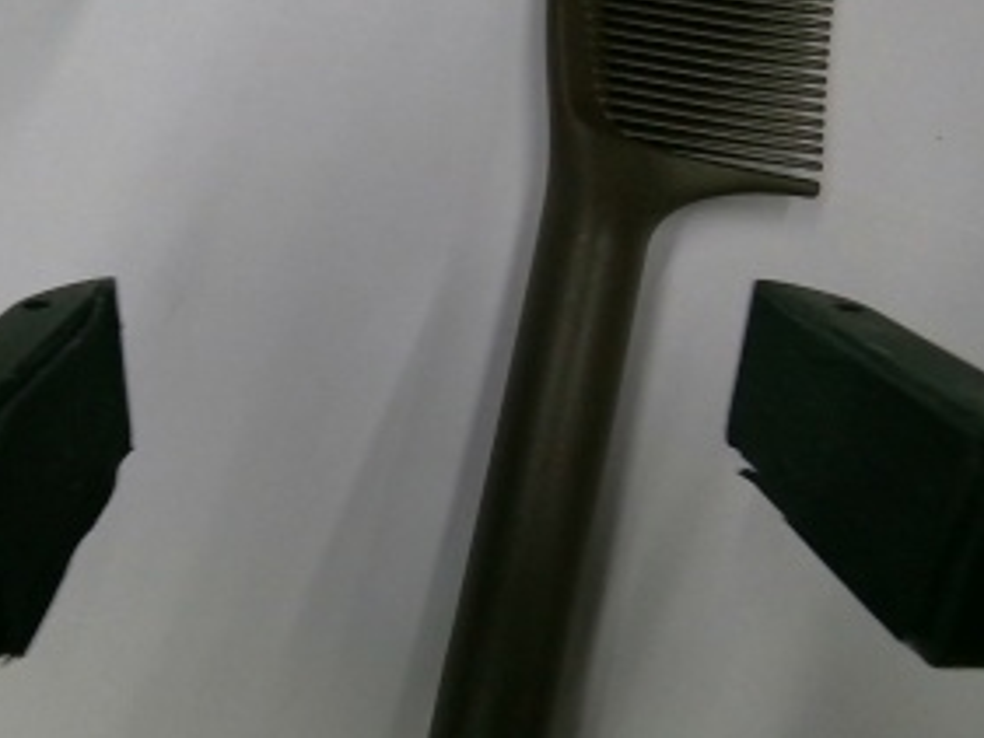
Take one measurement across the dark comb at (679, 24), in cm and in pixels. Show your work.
True size ≈ 4.2 cm
Edges: (591, 16), (824, 38)
Size in pixels = sqrt((824 - 591)^2 + (38 - 16)^2) = 234 px
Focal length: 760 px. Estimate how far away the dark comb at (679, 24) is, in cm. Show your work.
Distance = focal length * true size / size in pixels = 760 * 4.2 / 234 = 13.6 cm
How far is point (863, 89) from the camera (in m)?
0.14
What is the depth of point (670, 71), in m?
0.14
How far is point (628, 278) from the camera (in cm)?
12.9
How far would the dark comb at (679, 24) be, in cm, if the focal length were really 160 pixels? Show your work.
Distance = focal length * true size / size in pixels = 160 * 4.2 / 234 = 2.9 cm
